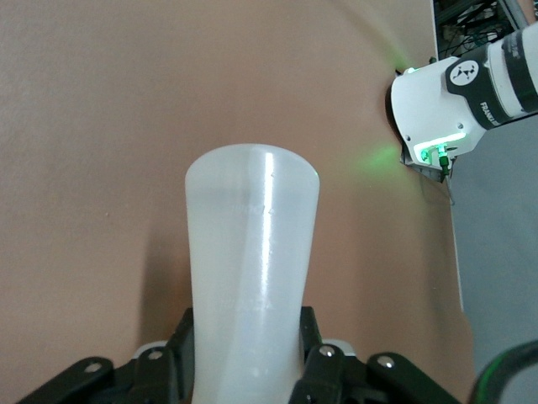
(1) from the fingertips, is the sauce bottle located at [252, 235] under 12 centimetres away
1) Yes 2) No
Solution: 1)
